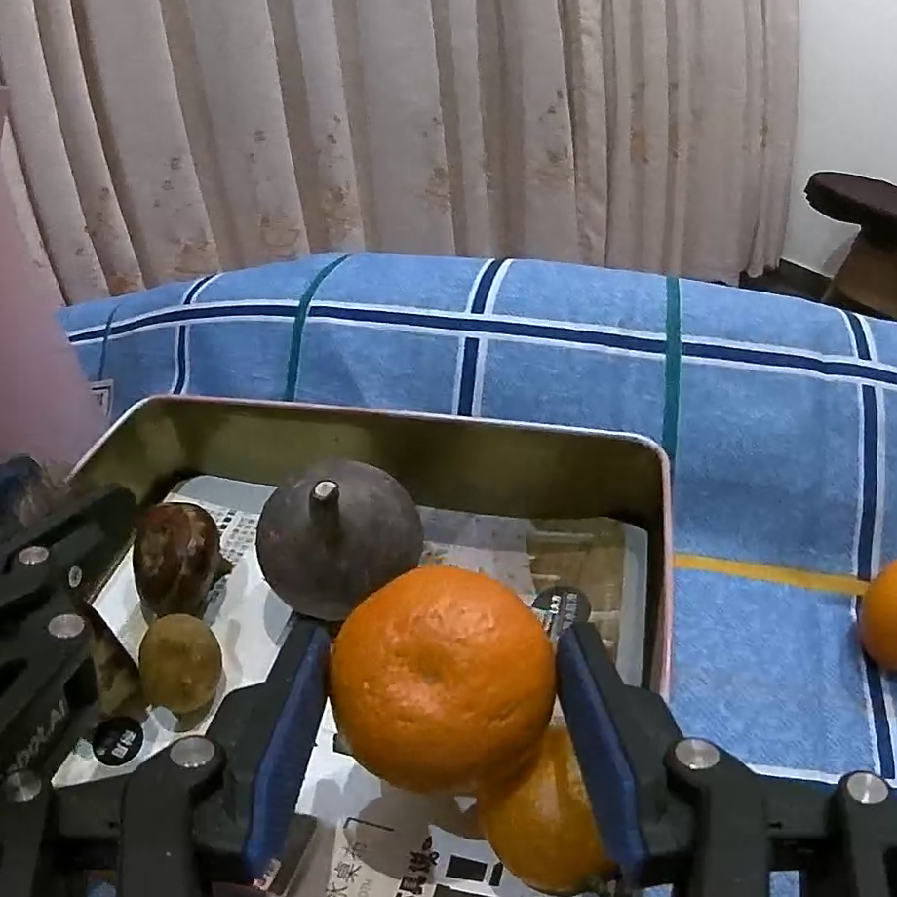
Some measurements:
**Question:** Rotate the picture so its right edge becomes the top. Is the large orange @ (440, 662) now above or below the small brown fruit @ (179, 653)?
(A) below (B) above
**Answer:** B

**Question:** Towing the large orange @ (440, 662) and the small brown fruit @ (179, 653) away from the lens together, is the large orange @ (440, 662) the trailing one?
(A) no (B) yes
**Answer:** B

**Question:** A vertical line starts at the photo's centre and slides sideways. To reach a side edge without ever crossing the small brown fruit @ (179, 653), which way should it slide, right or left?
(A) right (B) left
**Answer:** A

